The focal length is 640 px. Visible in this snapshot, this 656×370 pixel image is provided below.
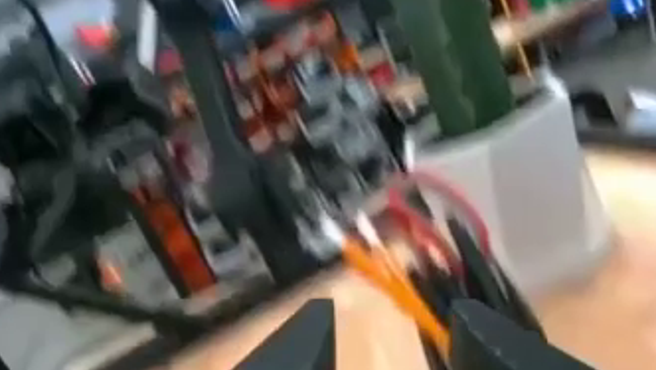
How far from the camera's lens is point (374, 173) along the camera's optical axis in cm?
245.9

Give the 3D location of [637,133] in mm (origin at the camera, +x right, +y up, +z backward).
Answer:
(329, 54, -680)

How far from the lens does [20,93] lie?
1.527ft

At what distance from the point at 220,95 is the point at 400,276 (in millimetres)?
495

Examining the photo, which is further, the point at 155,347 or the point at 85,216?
the point at 155,347

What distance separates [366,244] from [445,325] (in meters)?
0.063

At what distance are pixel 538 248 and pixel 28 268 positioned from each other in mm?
369

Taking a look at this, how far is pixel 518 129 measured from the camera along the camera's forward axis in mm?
448

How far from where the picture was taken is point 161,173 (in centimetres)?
47.7

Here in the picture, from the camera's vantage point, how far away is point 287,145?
2402 mm

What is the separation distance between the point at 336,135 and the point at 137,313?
171.2 centimetres

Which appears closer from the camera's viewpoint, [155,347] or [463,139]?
[463,139]

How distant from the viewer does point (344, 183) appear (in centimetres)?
244.8

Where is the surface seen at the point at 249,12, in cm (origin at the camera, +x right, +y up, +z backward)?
(-28.7, 62.8, -237.5)

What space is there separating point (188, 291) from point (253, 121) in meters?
0.839

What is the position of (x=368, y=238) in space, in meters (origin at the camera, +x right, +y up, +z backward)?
(0.023, -0.030, -0.358)

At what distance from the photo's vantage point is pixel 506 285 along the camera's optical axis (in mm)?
325

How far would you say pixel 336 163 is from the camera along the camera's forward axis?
7.961 ft

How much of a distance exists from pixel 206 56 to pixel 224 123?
0.088m

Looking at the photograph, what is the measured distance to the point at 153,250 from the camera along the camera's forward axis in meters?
2.700
